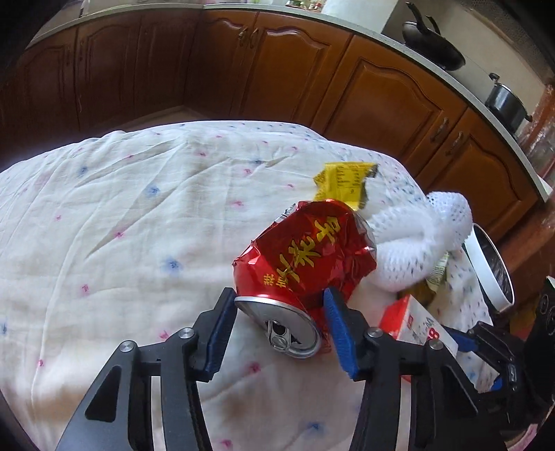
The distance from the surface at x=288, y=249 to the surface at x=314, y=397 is 3.9 in.
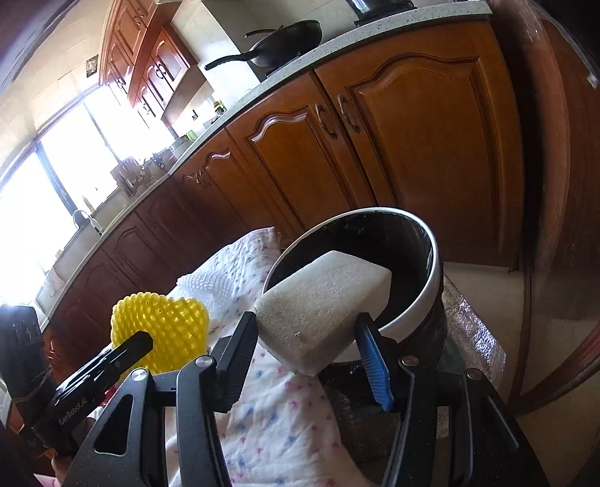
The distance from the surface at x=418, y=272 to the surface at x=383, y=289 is 6.1 in.
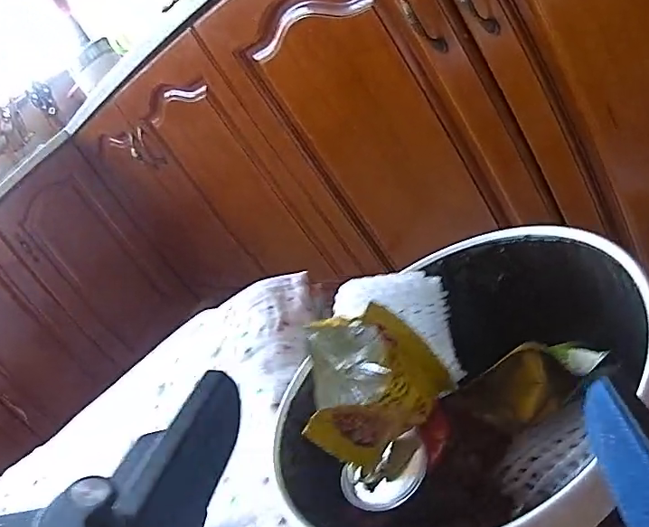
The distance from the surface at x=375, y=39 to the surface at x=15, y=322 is 48.1 in.
